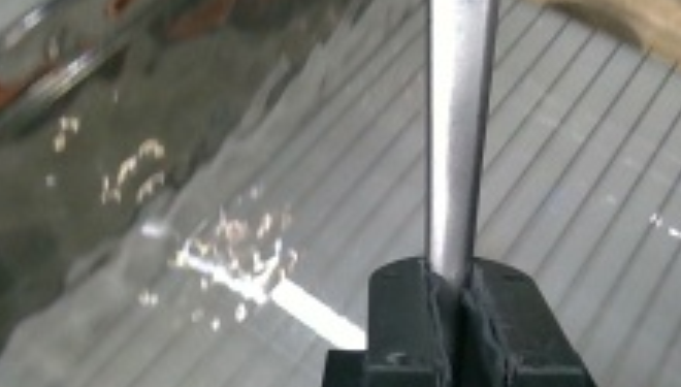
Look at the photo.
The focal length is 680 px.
Given 19 cm, is the steel strip at pixel [462, 78] nearer the camera than that? Reply YES or NO.
=> YES
Tell me the distance between the steel strip at pixel [462, 78] and the spot at pixel [218, 150]. Measure in centimetres. Answer in a sentence.
=> It comes to 14.3 cm.
Calculate the distance from the spot at pixel [434, 379] to the spot at pixel [645, 190]. Measure in centimetres. Answer in a sentence.
=> The distance is about 15.6 cm.
Give me the range from the camera to the spot at pixel [103, 304]. Measure in centimetres. Tell me briefly.
=> 19.0 cm.
Measure the straight-line distance from the spot at pixel [620, 264] to the spot at pixel [236, 168]. Measure in centimetres. Tell me briefly.
=> About 11.8 cm.
How far apart are the spot at pixel [103, 304] and the spot at pixel [47, 178] in real space, point to point (centimetres)? Tell me briefly.
=> ~4.0 cm
How far off is the spot at pixel [645, 190] from whoever took this picture (centimetres)? Tell me briefly.
=> 20.2 cm or so.
